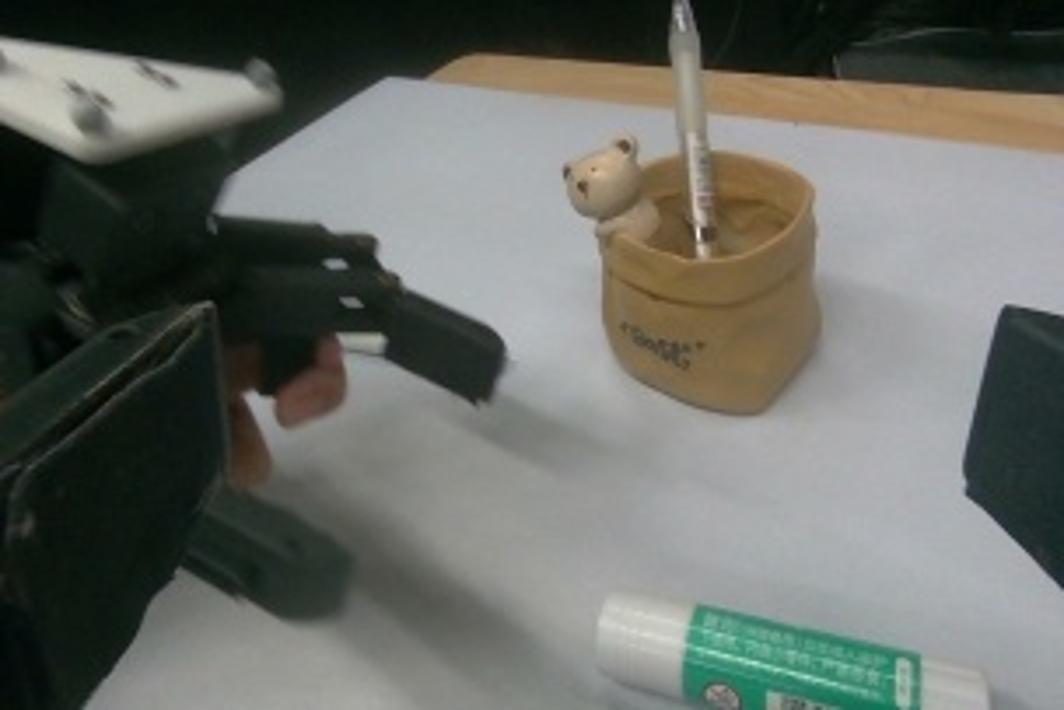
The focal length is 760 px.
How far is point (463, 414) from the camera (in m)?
0.332
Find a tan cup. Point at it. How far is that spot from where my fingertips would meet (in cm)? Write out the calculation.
Where the fingertips would meet: at (577, 334), depth ≈ 11.2 cm
Tan cup: at (712, 320), depth ≈ 26.3 cm
Ahead = object depth − fingertip depth = 26.3 − 11.2 = 15.1 cm
Right of the fingertips ≈ 5.9 cm
Down from the fingertips ≈ 0.4 cm
Straight-line distance = √(ahead² + right² + down²) = √(15.1² + 5.9² + 0.4²) = 16.2 cm
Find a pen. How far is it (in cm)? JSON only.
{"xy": [684, 54], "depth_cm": 29.1}
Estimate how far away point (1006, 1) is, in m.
1.521
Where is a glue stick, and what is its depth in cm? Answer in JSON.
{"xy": [722, 659], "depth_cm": 19.9}
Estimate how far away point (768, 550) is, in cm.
24.6
